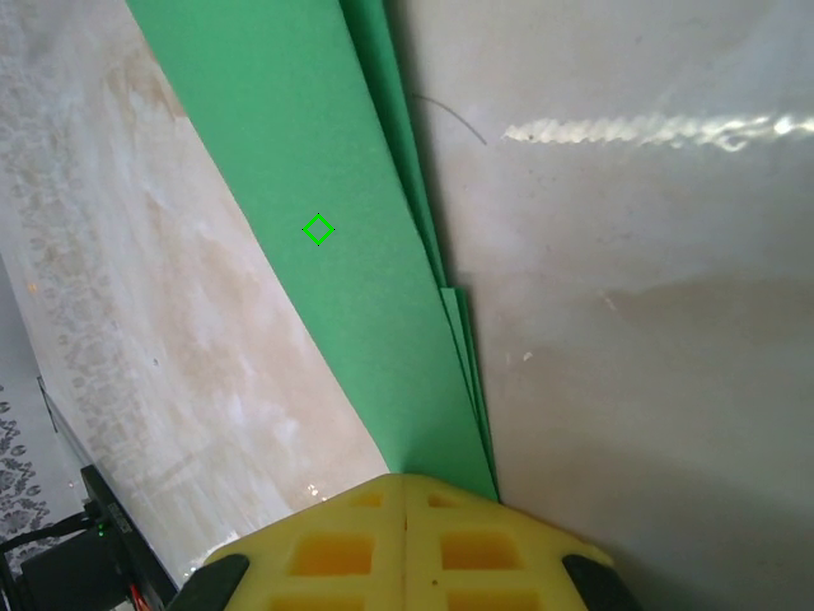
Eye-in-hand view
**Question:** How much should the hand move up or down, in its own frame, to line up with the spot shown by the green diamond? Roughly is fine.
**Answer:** Up 5 centimetres

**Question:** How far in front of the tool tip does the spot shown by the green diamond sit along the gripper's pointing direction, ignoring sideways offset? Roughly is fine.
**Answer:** About 1 centimetre

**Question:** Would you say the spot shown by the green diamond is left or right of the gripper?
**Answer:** Left

